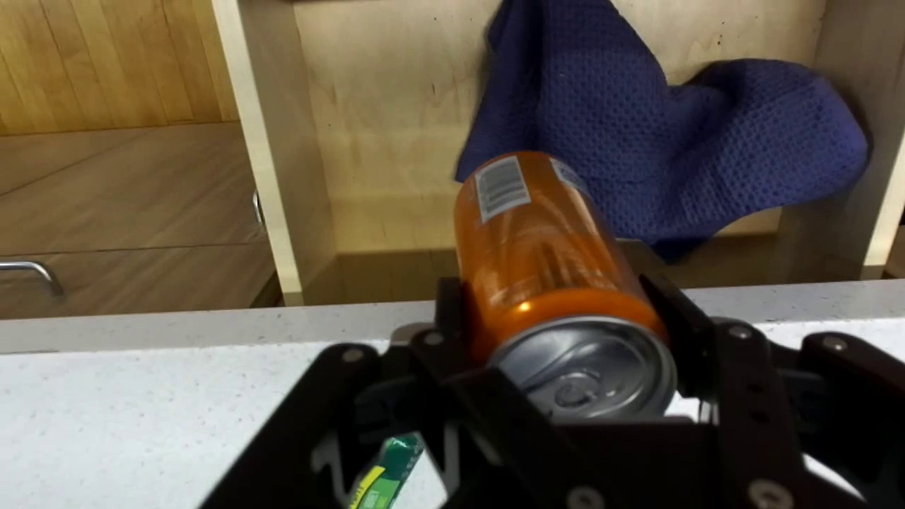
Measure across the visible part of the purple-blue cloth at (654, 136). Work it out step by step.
Physical size ≈ 21.8 cm
Edges: (486, 79), (828, 195)
Apparent size = sqrt((828 - 486)^2 + (195 - 79)^2) = 361 px
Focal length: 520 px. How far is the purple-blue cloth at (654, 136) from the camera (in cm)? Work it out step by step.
Depth = focal length * physical size / apparent size = 520 * 21.8 / 361 = 31.4 cm
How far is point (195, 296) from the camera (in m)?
0.38
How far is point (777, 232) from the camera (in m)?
0.40
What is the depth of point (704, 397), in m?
0.11
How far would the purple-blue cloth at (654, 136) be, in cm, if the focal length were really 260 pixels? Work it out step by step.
Depth = focal length * physical size / apparent size = 260 * 21.8 / 361 = 15.7 cm
